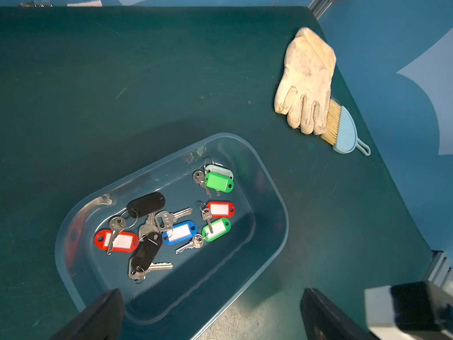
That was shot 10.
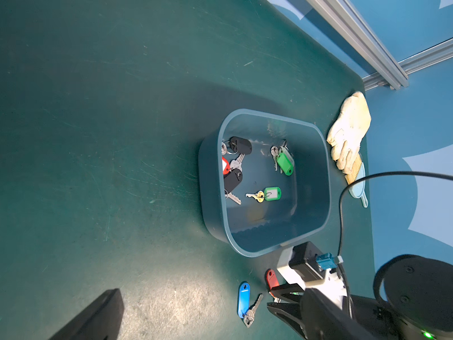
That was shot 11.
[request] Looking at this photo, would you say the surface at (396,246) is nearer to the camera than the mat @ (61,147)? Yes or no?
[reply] No
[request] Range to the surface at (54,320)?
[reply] Around 15.2cm
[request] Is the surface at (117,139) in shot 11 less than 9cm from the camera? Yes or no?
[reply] No
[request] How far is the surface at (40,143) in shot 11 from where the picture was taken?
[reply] Around 15.8cm
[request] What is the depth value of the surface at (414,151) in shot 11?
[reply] Around 62.0cm
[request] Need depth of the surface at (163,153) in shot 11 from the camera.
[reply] Around 22.8cm
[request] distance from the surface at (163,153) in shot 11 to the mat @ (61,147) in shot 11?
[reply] Around 9.8cm
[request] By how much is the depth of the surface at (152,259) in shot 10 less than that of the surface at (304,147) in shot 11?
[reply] 14.4cm
